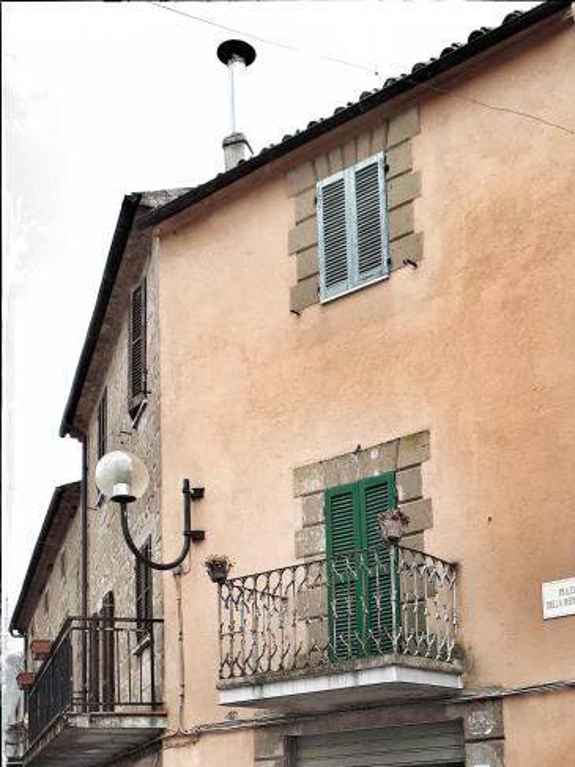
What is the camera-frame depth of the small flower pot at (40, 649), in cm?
1892.2
